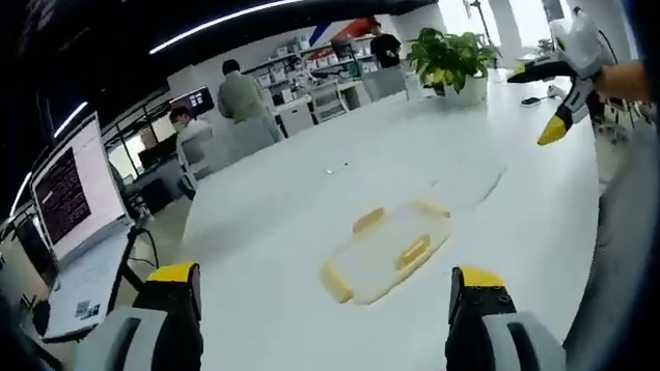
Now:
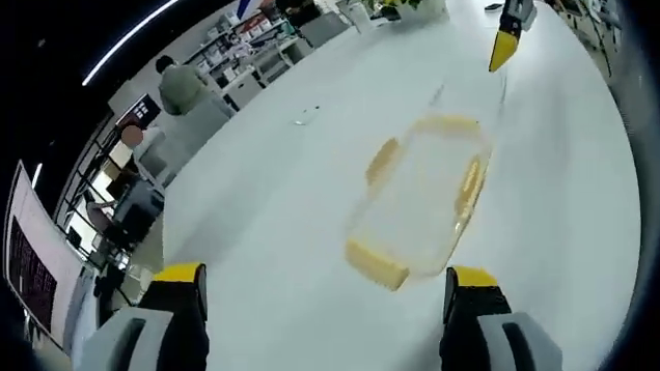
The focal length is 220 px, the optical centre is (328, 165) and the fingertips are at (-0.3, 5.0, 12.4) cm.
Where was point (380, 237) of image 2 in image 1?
[345, 268]
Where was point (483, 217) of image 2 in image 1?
[420, 278]
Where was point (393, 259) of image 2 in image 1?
[346, 283]
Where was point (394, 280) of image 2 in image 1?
[342, 296]
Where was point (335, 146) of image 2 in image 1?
[346, 199]
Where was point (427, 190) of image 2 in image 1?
[388, 249]
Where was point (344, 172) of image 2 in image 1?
[343, 220]
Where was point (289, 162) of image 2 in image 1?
[309, 199]
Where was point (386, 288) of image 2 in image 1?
[336, 301]
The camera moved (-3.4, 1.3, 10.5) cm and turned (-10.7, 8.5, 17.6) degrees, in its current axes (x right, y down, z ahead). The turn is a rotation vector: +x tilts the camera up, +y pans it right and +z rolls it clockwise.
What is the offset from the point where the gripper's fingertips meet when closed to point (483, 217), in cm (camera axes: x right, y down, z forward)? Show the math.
Match in image 1: (420, 278)
Lens distortion: too large to triangulate
Estimated depth ≈ 15.4 cm
Right of the camera ≈ 13.6 cm
Down from the camera ≈ 4.5 cm
Offset = (right, down, depth) − fingertips = (13.6, 4.5, 15.4) − (-0.3, 5.0, 12.4) = (13.9, -0.5, 3.0) cm
If I closed now, would that point be between the fingertips? no
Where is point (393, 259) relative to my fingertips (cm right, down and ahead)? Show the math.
Match in image 1: (346, 283)
Lens distortion: significant, but it mostly cancels in the depth
Without the rotation = (346, 283) rotated by (10.7, -8.5, -17.6) degrees = (340, 229)
Disparity in x = 340 − 393 = -53 px
Pixels from centre = 340 − 328 = 12 px
Depth = (focal length × move right − pixels from centre × move ahead) / disparity = (220 × (-3.4) − 12 × 10.5) / (-53) = (-748 − 126) / (-53) = -874 / (-53) = 16.5 cm
Right of the camera ≈ 5.5 cm
Down from the camera ≈ 7.8 cm
Offset = (right, down, depth) − fingertips = (5.5, 7.8, 16.5) − (-0.3, 5.0, 12.4) = (5.8, 2.8, 4.1) cm
If I closed now, would that point be between the fingertips? no
